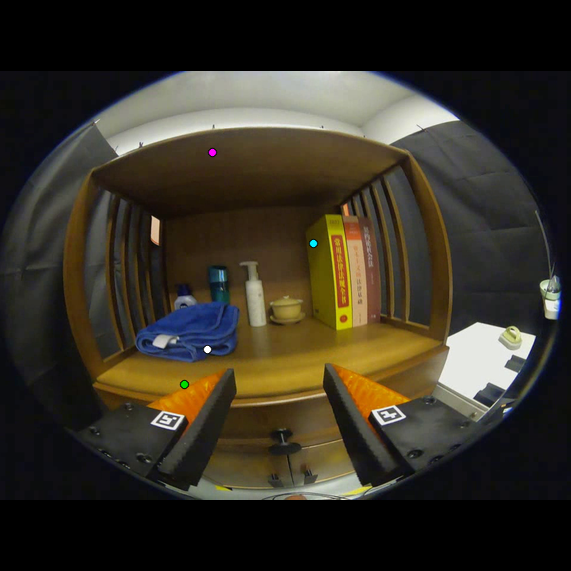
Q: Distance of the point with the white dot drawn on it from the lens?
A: Approximately 28.2 cm.
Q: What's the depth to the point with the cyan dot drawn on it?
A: I'd estimate 48.9 cm.
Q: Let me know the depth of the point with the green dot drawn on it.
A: 19.4 cm, roughly.
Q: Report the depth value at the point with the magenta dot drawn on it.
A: The camera is 22.6 cm from the point with the magenta dot drawn on it.
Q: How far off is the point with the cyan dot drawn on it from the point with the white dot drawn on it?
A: Roughly 37.6 cm in a straight line.
